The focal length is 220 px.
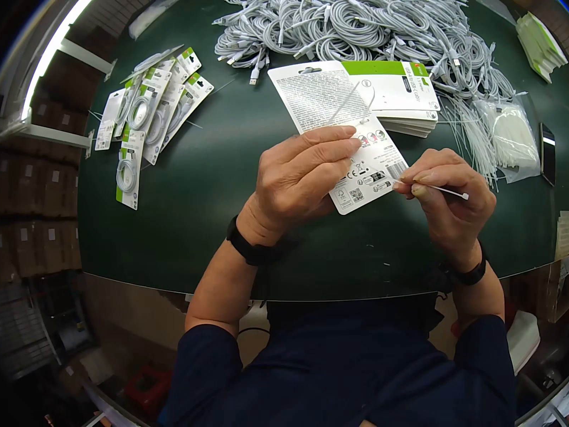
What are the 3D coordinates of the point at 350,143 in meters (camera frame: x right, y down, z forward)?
(0.063, -0.069, 0.201)

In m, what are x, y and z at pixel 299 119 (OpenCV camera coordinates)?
(0.014, -0.095, 0.209)

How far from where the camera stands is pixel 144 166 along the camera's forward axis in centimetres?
41.3

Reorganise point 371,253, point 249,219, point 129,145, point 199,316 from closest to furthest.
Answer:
point 249,219 → point 199,316 → point 371,253 → point 129,145

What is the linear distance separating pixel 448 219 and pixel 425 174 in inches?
2.04

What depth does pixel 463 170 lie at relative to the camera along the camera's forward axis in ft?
0.424

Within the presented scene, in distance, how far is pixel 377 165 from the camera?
212 mm

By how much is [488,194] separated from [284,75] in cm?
23.6

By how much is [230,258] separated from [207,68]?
0.416 meters

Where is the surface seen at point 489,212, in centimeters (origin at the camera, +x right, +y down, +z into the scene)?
(18.3, -0.4, 13.4)

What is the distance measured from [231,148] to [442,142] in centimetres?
38.5

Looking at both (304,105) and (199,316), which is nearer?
(304,105)

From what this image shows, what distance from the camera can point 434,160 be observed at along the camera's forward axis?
0.153 meters

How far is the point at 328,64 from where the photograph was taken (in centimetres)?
22.4

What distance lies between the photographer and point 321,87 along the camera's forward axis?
0.217m

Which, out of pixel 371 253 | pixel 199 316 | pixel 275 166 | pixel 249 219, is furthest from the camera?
pixel 371 253

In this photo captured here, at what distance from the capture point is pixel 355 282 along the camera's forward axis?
13.09 inches

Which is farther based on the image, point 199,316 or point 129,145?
point 129,145

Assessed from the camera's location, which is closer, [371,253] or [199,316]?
[199,316]

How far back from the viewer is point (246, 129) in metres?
0.386

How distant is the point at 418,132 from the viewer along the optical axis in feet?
0.980

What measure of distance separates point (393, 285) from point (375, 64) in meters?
0.365

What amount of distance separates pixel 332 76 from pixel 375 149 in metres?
0.103
